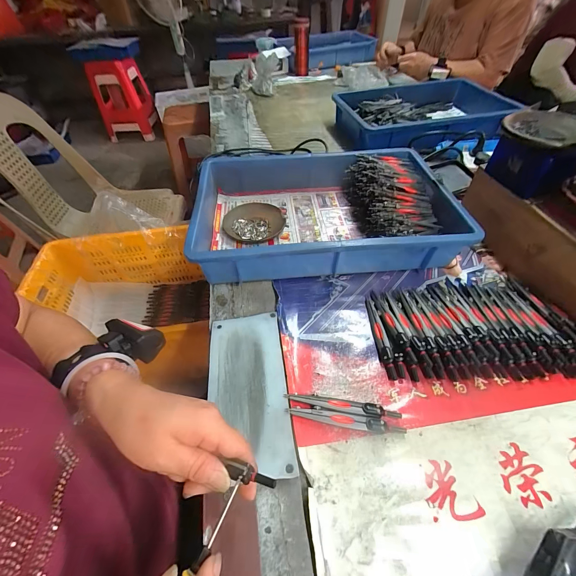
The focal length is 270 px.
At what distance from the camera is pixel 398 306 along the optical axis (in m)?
0.402

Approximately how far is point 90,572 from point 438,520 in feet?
0.994

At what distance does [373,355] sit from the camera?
1.190 ft

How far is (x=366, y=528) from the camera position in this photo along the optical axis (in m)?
0.256

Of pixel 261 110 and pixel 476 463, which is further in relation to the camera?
pixel 261 110

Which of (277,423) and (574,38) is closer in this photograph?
(277,423)

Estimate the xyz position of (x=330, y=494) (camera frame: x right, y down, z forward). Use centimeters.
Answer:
(4.2, 20.4, 27.1)

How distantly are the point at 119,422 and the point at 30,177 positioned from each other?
102.6 centimetres

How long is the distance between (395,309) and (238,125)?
786 mm

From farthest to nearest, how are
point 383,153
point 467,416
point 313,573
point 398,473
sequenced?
point 383,153 → point 467,416 → point 398,473 → point 313,573

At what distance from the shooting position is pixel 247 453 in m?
0.232

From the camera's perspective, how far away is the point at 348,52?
4.086 feet

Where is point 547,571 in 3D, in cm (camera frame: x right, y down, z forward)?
(20.2, 22.1, 21.4)

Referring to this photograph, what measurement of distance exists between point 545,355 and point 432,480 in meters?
0.219

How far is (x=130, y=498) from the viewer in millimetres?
266

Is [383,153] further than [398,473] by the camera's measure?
Yes

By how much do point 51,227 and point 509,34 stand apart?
1.603 m

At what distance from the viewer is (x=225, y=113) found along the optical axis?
3.094 feet

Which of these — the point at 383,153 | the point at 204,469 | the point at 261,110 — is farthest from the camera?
the point at 261,110

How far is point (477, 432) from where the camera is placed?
307mm

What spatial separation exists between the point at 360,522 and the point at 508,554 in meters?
0.129

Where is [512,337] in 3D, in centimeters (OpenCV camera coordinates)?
(29.1, 6.4, 35.6)

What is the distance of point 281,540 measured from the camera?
0.826ft
